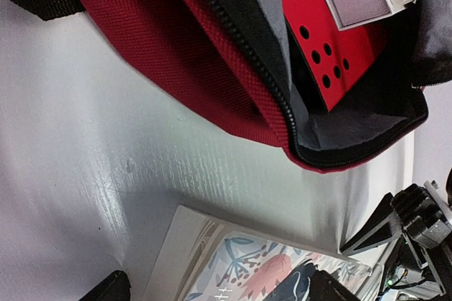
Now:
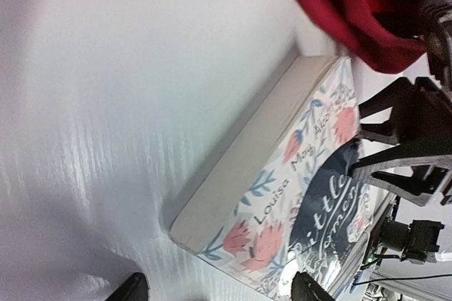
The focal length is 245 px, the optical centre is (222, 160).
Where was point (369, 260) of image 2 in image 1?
[389, 283]
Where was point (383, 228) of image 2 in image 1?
[400, 252]
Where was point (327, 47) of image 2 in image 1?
hidden
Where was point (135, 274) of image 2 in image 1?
on the gripper
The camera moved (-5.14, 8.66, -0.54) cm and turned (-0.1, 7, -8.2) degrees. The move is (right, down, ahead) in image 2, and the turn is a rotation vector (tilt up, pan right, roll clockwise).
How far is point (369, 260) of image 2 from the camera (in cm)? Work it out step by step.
Same point in image 1: (389, 283)
Lens distortion: too large to triangulate
Depth by eye: about 41.9 cm
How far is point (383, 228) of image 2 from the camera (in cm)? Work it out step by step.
Same point in image 1: (400, 252)
Lens distortion: too large to triangulate
Depth by eye: about 42.6 cm
